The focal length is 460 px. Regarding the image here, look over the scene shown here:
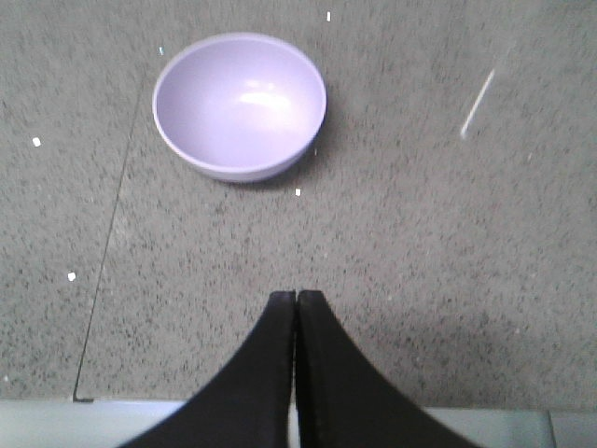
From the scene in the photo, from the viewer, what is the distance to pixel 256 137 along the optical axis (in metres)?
0.399

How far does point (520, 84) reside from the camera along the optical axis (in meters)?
0.443

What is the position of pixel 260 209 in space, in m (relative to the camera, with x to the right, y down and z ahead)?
(-0.030, 0.000, 0.378)

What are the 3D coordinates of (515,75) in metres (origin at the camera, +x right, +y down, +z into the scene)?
(0.208, -0.129, 0.447)

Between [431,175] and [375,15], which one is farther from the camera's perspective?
[375,15]

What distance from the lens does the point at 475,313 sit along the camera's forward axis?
0.347m

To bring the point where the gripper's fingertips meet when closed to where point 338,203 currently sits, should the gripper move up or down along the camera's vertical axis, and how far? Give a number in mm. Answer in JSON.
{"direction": "up", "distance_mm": 35}

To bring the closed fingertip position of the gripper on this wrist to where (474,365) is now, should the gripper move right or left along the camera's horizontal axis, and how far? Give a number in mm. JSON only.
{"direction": "right", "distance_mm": 125}

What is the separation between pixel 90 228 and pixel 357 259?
0.212 metres

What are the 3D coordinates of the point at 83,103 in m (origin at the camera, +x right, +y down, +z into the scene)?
(-0.193, -0.096, 0.421)

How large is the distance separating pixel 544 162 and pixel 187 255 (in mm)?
311

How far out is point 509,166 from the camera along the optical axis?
403 mm

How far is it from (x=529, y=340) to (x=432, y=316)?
7.0cm

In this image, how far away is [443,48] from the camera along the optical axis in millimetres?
461

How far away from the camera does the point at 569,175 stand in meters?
0.400

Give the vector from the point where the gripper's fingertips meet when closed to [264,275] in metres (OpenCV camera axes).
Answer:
(-0.025, 0.021, 0.235)

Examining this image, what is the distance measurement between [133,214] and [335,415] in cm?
33.9

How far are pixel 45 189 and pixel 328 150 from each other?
0.237 m

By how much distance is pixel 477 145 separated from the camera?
411 mm

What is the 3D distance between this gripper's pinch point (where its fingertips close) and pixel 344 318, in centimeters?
23.1

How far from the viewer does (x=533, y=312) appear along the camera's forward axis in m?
0.348

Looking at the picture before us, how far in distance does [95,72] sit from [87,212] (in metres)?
0.146

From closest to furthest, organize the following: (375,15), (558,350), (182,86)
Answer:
(558,350)
(182,86)
(375,15)

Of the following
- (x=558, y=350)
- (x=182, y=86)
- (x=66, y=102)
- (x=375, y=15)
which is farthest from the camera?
(x=375, y=15)

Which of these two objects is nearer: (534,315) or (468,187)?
(534,315)

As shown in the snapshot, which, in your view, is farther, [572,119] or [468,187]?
[572,119]

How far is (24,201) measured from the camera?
0.378 meters
